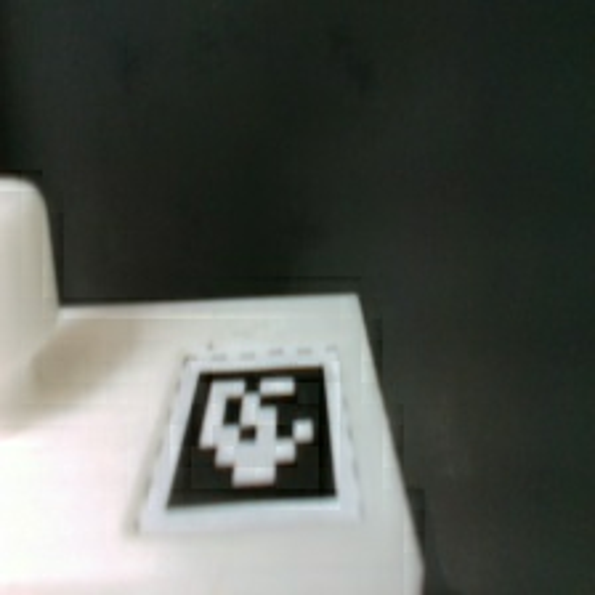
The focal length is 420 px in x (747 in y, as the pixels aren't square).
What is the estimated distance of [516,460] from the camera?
14.0 centimetres

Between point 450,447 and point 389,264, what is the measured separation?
43 mm

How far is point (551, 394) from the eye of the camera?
13.5 centimetres

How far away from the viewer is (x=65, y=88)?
115 mm

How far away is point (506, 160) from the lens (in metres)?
0.120

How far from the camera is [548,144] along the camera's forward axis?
0.119 m

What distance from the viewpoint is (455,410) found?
0.446ft

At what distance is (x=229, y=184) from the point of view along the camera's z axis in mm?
120

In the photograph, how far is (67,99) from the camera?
11.5cm

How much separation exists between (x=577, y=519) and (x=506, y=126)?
3.33 inches

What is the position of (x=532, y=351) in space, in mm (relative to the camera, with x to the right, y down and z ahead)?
(72, 10, 132)

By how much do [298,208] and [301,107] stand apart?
0.053 feet

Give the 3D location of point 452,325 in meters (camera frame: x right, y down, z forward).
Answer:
(0.047, 0.006, 0.130)

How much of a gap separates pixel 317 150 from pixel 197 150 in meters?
0.034

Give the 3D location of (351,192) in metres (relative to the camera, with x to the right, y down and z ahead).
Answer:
(0.015, -0.016, 0.121)

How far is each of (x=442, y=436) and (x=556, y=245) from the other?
0.155 ft

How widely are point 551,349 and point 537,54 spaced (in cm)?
5.2

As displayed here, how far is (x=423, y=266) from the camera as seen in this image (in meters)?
0.126
